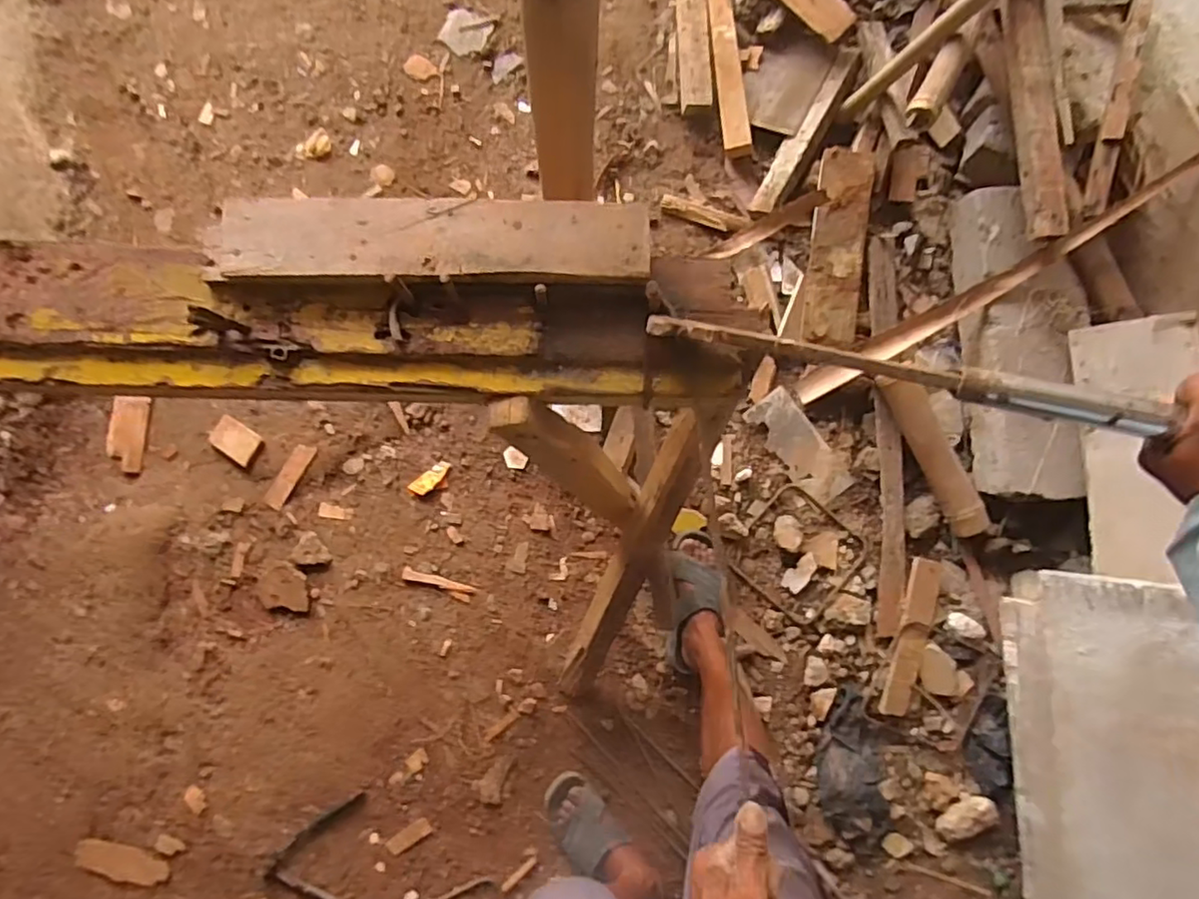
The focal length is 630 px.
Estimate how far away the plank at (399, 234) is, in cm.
47.2
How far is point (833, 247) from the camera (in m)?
1.237
